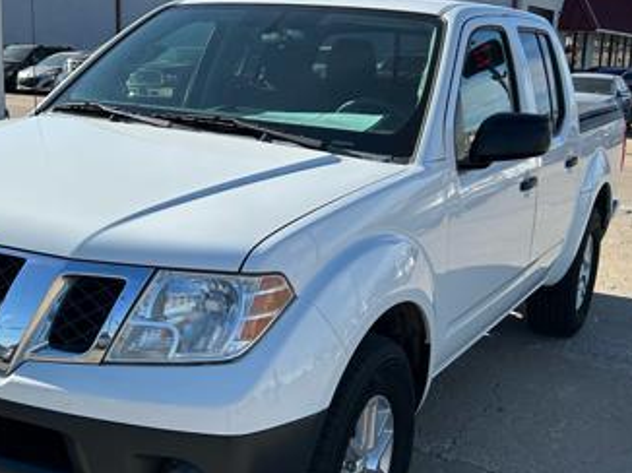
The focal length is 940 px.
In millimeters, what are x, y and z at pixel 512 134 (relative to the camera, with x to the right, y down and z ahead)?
(683, -356, 3384)

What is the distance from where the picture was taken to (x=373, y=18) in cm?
388

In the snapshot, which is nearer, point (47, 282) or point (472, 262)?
point (47, 282)

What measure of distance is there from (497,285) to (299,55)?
52.6 inches

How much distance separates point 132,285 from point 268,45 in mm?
1862

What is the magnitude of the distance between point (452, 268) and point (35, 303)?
1.72m

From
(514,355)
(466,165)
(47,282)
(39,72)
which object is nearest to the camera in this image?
(47,282)

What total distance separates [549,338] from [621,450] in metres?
1.67

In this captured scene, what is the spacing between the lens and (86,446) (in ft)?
7.19

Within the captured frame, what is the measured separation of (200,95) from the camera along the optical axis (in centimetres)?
375

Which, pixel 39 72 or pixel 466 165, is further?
pixel 39 72

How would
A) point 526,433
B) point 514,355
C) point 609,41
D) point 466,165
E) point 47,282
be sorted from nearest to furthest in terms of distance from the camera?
point 47,282 → point 466,165 → point 526,433 → point 514,355 → point 609,41

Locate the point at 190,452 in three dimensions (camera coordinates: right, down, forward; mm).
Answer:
(-295, 509, 2181)

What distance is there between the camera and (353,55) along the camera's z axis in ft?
12.1

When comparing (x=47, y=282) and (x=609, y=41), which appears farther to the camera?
(x=609, y=41)

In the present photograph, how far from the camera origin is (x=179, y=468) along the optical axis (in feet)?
7.34

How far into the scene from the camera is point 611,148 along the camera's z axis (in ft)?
21.1

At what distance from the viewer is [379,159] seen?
3.19 metres

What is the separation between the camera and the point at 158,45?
411cm

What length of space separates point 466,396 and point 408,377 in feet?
6.31

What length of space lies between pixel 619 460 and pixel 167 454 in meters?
2.68

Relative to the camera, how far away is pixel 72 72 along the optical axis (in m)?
4.22

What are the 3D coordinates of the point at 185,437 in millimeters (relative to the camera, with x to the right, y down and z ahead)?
(-307, 471, 2174)
